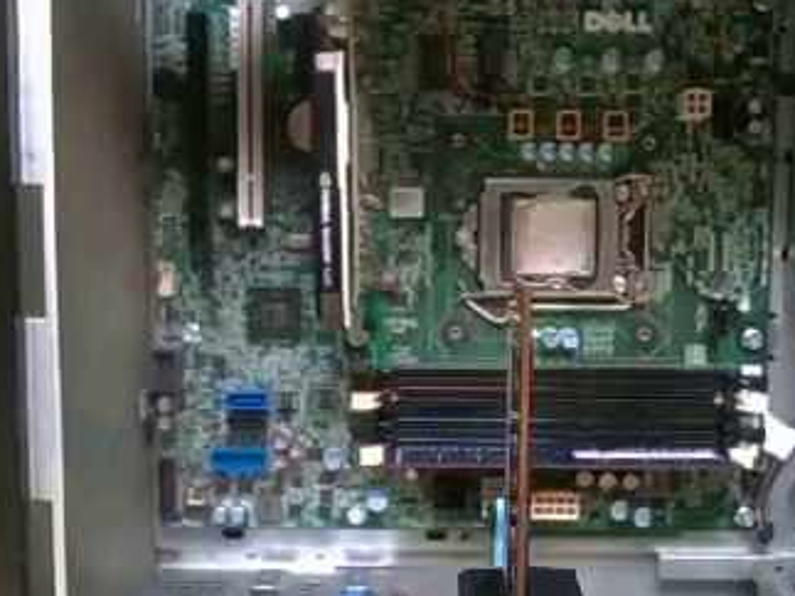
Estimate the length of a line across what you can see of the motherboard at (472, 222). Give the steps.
Physical size ≈ 24.4 cm
Opposite edges: (153, 219), (771, 225)
Size in the image = √((771 − 153)² + (225 − 219)²) = 618 px
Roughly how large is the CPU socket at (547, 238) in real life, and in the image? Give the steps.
Physical size ≈ 7.2 cm
Opposite edges: (461, 236), (646, 241)
Size in the image = √((646 − 461)² + (241 − 236)²) = 185 px
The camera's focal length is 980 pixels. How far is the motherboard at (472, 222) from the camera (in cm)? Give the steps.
Distance = focal length × physical size / size in the image = 980 × 24.4 / 618 = 38.7 cm
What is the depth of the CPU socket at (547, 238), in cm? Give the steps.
Distance = focal length × physical size / size in the image = 980 × 7.2 / 185 = 38.1 cm
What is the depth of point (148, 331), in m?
0.382
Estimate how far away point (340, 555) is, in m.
0.407
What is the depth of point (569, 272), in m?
0.381
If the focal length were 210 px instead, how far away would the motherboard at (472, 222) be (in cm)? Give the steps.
Distance = focal length × physical size / size in the image = 210 × 24.4 / 618 = 8.3 cm
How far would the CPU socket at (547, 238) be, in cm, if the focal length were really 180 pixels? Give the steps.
Distance = focal length × physical size / size in the image = 180 × 7.2 / 185 = 7.0 cm
